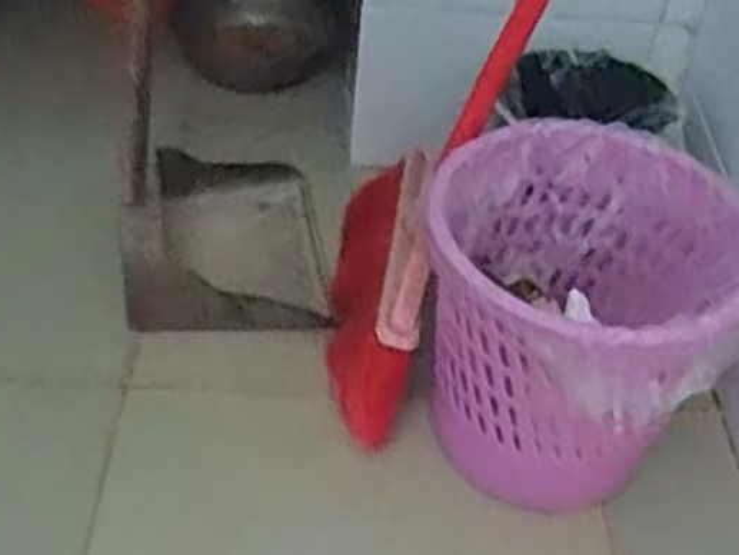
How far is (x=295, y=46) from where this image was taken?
1330 mm

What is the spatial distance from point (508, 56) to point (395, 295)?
0.691ft

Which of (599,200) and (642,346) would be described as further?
(599,200)

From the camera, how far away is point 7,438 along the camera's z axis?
845mm

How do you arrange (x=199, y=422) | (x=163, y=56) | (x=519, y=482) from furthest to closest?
(x=163, y=56) → (x=199, y=422) → (x=519, y=482)

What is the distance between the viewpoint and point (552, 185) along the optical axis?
2.629 ft

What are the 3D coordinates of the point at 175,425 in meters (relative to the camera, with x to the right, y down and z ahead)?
(-0.164, 0.125, 0.839)

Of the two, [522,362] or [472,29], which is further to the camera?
[472,29]

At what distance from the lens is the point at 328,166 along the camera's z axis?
1.151 metres

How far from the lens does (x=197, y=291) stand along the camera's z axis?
899 millimetres

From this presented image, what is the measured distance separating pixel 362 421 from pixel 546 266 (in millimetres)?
206

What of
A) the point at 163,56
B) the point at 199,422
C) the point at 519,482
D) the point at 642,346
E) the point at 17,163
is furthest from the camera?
the point at 163,56

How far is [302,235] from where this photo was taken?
1034 mm

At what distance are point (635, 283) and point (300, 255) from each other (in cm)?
35.7

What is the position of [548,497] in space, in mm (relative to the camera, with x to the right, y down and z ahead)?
(139, 170, 767)

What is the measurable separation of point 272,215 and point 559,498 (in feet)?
1.454

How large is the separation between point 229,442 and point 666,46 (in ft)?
1.921

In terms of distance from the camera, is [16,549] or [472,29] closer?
[16,549]

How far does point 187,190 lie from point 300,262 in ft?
0.462

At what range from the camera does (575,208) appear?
0.811 meters

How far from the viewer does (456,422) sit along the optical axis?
2.525ft

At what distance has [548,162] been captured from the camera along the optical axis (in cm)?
78.6

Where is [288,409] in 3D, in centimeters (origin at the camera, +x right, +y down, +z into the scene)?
(-7.0, 11.3, 84.9)
